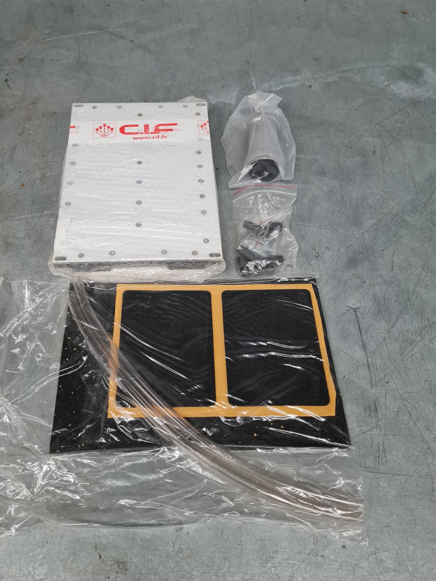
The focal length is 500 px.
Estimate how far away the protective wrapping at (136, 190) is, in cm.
75.0
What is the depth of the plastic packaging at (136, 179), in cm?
75.0
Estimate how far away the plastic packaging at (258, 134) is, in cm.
81.3
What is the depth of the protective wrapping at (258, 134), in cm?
81.3
